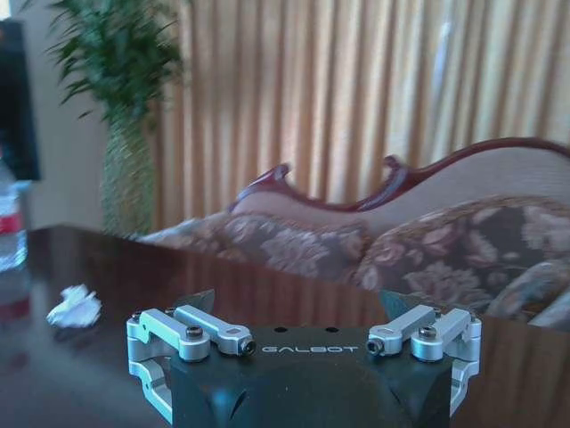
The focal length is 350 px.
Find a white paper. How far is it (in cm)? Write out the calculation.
Pixel: (80, 308)
Endpoints: (63, 301), (95, 321)
Size in pixels = √((95 - 63)² + (321 - 301)²) = 38 px
Physical size ≈ 4.6 cm
Depth = focal length × physical size / size in pixels = 350 × 4.6 / 38 = 42.4 cm
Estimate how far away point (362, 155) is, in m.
2.242
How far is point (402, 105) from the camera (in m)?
2.060
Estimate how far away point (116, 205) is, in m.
2.195
